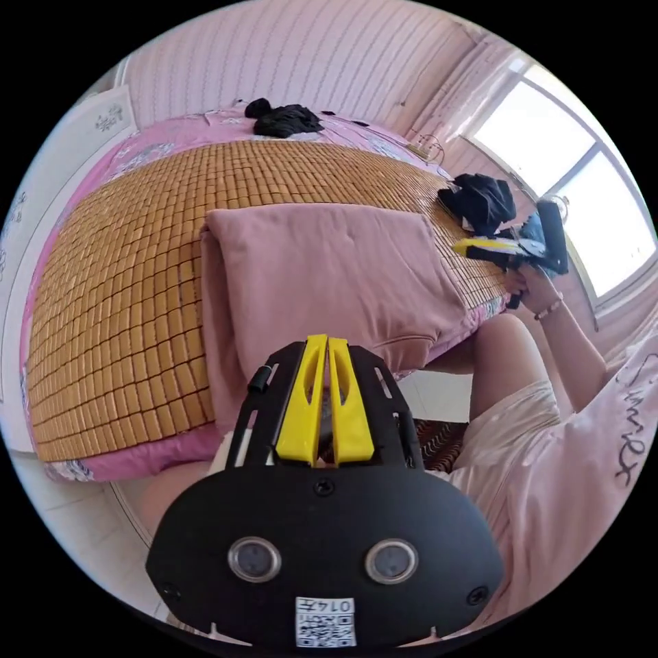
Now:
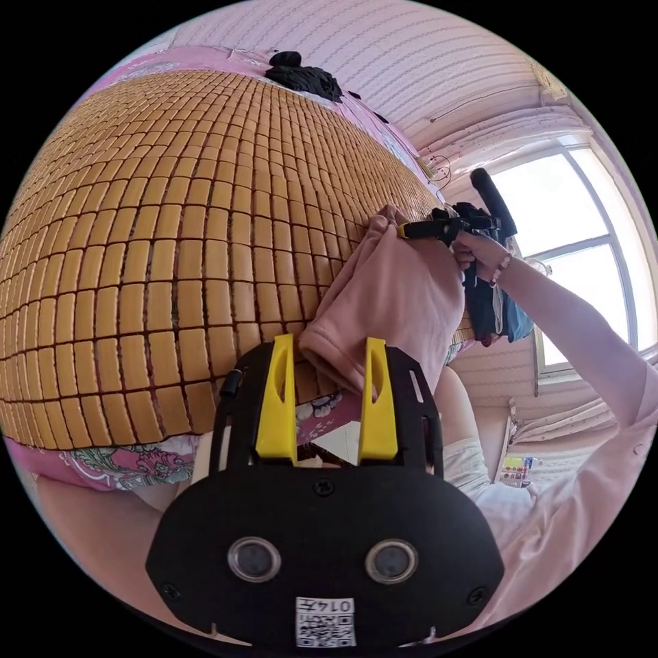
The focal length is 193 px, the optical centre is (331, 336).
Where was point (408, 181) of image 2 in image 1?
[408, 174]
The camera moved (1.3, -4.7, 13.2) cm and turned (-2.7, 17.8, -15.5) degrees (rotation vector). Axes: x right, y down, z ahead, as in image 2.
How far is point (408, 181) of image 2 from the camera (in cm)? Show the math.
Match in image 1: (408, 174)
Lens distortion: too large to triangulate
Estimated depth: about 58.2 cm
